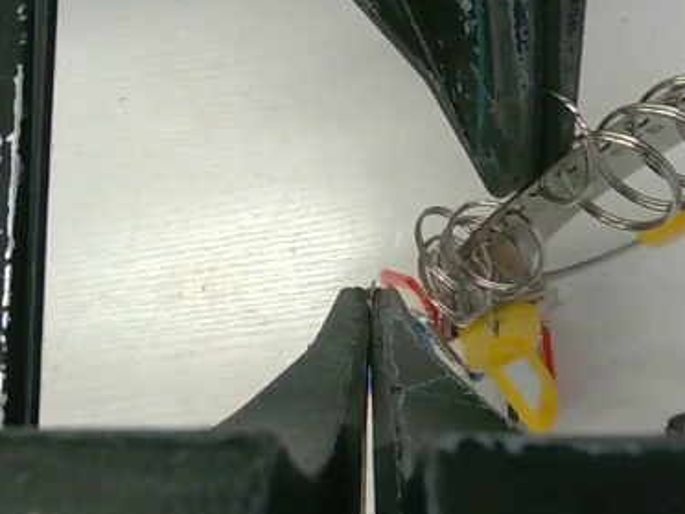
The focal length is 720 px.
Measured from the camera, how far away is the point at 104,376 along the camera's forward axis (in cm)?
29.7

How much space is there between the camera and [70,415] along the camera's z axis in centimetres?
29.5

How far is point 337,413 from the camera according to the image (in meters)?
0.084

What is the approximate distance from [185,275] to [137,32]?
0.124 metres

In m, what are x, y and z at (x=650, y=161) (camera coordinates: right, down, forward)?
(0.055, -0.017, 0.123)

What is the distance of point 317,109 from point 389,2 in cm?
17.8

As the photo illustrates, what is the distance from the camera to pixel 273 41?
332 millimetres

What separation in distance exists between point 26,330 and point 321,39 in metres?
0.180

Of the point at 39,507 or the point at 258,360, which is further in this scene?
the point at 258,360

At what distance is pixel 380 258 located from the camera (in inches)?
11.71

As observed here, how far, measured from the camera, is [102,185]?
321 millimetres

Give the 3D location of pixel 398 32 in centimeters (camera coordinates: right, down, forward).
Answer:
(1.1, -4.6, 14.3)

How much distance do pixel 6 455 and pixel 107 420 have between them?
0.275m

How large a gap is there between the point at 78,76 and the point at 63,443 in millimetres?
336

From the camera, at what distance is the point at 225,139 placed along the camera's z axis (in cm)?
32.1

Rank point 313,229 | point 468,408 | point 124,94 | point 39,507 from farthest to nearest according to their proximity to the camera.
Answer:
point 124,94, point 313,229, point 468,408, point 39,507

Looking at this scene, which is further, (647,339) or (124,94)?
(124,94)

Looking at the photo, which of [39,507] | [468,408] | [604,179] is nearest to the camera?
[39,507]

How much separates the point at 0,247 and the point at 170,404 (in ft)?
0.340

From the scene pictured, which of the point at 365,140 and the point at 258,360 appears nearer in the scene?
the point at 258,360

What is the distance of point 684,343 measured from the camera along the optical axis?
0.901ft

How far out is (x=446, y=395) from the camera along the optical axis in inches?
3.53

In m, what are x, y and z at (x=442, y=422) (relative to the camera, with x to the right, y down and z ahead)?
(0.011, 0.018, 0.080)
